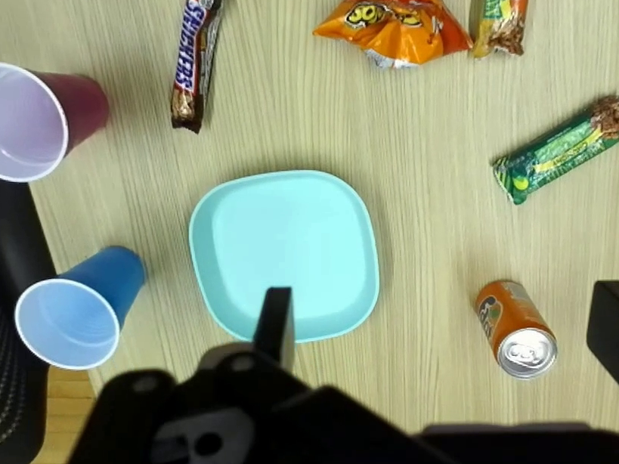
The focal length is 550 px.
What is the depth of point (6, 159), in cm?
46.1
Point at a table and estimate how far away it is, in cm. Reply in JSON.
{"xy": [425, 130], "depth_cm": 53.6}
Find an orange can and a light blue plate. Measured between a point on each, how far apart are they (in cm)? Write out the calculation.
Orange can: pixel (514, 329), depth ≈ 49.2 cm
Light blue plate: pixel (287, 242), depth ≈ 58.1 cm
Difference in the image plane ≈ 22.4 cm
Depth difference = 58.1 - 49.2 = 8.9 cm
Straight-line distance = sqrt(difference in the image plane^2 + depth difference^2) = sqrt(22.4^2 + 8.9^2) = 24.1 cm
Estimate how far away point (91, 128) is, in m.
0.506
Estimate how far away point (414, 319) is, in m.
0.609
